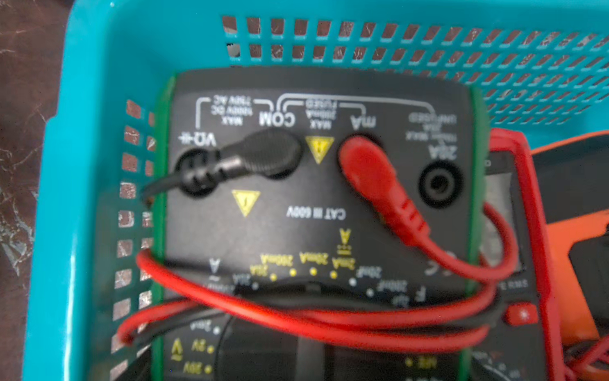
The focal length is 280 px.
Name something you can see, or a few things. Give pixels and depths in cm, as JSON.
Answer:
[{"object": "multimeter", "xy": [314, 215], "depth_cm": 6.6}]

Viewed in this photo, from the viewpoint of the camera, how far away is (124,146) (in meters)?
0.110

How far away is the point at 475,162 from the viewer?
0.216 feet

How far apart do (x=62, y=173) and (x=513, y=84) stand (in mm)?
231

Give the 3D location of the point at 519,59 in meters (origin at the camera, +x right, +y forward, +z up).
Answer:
(0.118, 0.151, 0.067)

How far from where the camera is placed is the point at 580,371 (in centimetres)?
12.4

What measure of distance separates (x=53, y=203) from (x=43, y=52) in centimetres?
17.8

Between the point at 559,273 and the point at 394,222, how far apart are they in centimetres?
12.8

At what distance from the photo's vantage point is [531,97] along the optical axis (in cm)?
18.6

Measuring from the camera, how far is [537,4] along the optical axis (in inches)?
4.76

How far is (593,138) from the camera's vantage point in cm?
14.1

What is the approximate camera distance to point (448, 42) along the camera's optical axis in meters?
0.138

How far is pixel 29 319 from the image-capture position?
0.085 meters

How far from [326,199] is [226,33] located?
10.5 centimetres

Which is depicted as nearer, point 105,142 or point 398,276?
point 398,276

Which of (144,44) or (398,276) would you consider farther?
(144,44)

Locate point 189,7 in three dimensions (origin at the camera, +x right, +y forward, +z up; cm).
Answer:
(-4.9, 11.5, 7.2)

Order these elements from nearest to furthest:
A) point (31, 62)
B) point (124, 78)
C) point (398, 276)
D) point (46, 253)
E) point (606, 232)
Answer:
point (398, 276), point (46, 253), point (124, 78), point (606, 232), point (31, 62)
